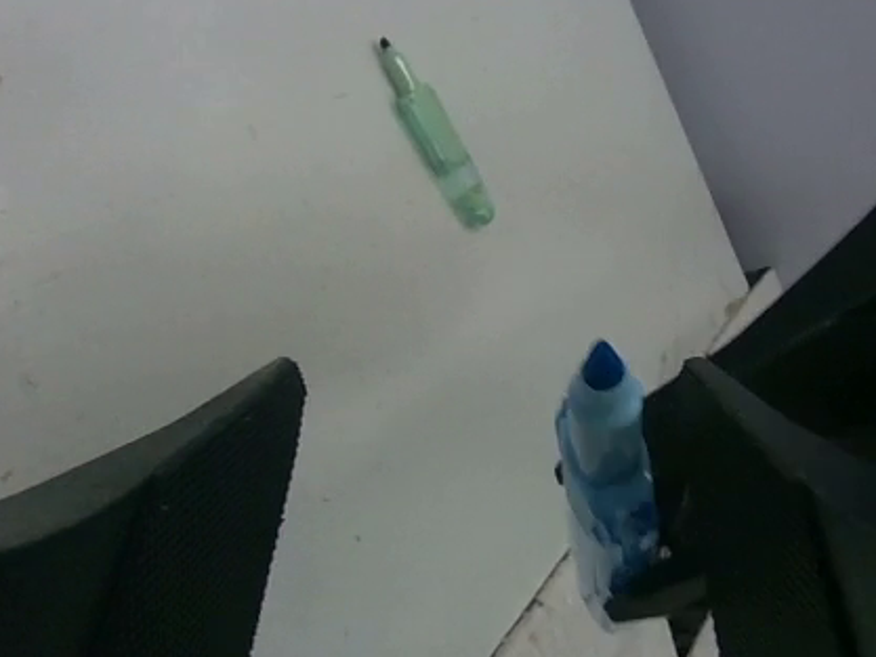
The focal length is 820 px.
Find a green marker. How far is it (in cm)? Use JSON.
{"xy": [440, 139], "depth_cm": 44.4}
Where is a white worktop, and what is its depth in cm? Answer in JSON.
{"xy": [93, 87], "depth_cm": 30.6}
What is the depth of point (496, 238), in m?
0.479
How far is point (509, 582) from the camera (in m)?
0.411
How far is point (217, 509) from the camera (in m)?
0.109
